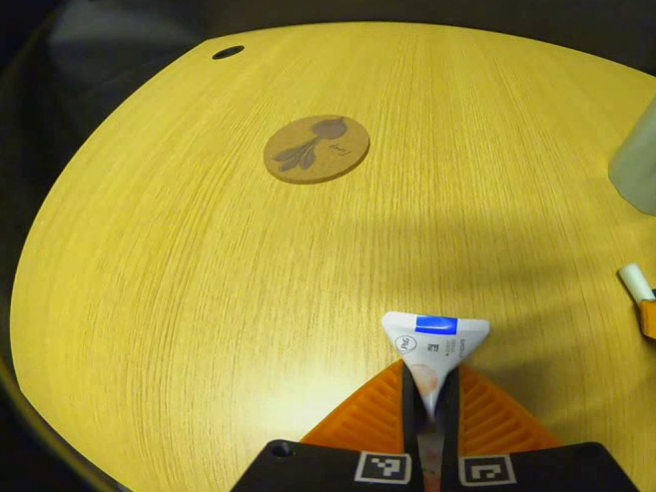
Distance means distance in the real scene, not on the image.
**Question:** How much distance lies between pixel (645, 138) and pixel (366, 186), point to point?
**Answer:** They're about 7.9 inches apart.

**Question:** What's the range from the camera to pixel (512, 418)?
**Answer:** Close to 3.2 inches.

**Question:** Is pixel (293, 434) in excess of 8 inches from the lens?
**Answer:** no

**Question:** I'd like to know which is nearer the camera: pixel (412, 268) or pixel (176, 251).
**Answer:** That's pixel (412, 268).

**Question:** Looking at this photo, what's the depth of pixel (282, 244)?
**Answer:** Somewhere near 7.3 inches.

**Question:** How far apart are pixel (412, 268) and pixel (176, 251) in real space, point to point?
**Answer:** Somewhere around 6.0 inches.

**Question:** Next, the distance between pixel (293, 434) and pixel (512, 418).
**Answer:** They're about 4.0 inches apart.

